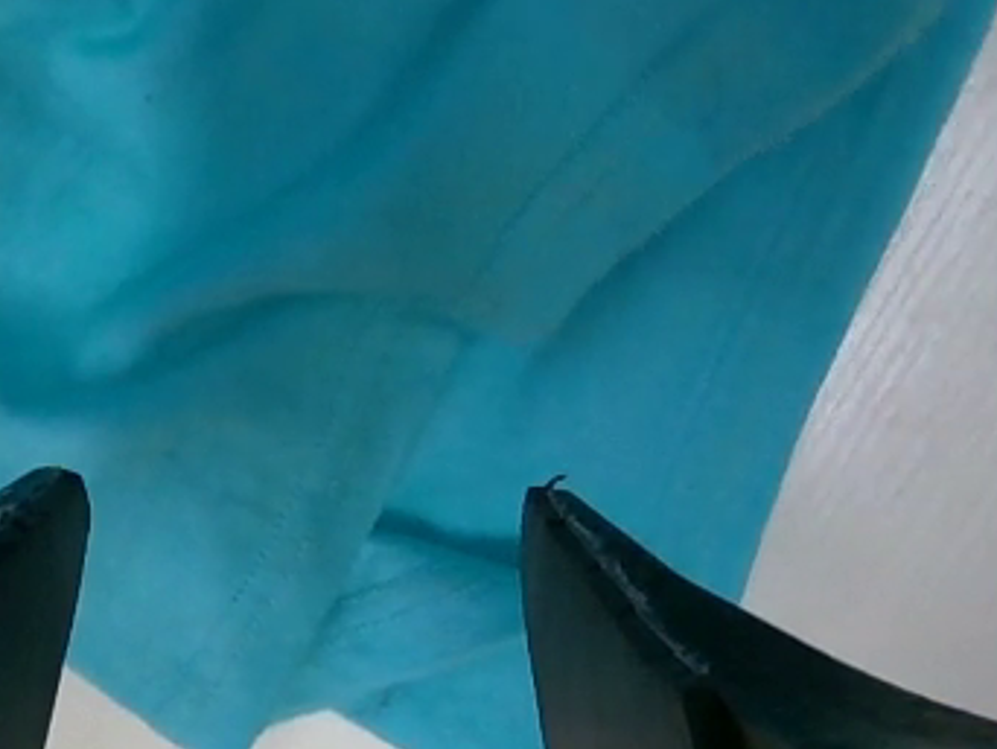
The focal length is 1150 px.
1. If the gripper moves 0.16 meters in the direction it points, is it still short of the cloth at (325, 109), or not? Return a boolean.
False
